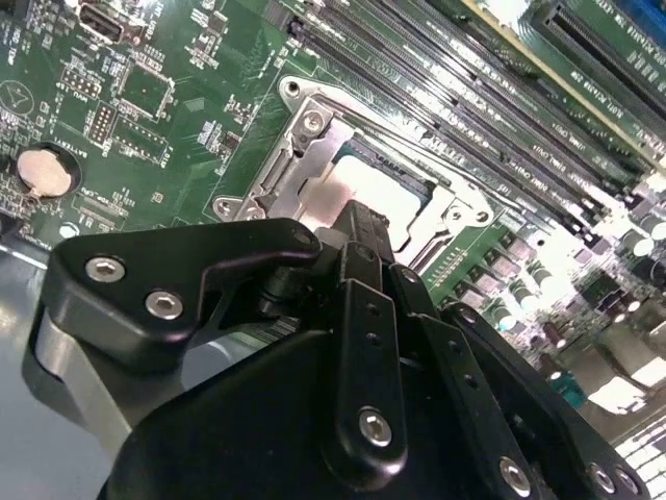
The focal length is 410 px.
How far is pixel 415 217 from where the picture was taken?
172 millimetres

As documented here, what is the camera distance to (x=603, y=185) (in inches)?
6.62

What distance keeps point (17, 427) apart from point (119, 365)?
0.236 meters

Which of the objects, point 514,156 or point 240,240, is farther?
point 514,156

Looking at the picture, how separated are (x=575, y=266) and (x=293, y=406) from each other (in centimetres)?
17.3

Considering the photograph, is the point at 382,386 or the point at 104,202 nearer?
the point at 382,386

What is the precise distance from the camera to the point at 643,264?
189 mm

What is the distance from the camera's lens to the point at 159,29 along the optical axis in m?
0.143

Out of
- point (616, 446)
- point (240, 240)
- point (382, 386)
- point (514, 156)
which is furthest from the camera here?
point (616, 446)

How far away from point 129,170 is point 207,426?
13.8cm

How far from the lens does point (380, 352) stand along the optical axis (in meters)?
0.082

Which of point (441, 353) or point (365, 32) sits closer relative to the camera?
point (441, 353)

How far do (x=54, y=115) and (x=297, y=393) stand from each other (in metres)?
0.152

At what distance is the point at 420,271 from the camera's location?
0.185 metres

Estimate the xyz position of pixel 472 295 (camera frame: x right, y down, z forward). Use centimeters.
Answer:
(6.6, 2.3, 19.2)

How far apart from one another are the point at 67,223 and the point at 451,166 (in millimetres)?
166

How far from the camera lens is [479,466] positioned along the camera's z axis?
0.217 ft

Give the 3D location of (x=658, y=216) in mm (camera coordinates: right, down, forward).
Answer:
(143, -13, 178)

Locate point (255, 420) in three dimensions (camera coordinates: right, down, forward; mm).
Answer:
(-12, 27, 65)

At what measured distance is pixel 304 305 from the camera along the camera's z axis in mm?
116

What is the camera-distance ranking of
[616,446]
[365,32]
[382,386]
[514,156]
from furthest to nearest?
[616,446] → [514,156] → [365,32] → [382,386]

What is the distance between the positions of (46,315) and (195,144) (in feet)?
0.345

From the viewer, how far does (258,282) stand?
0.108m
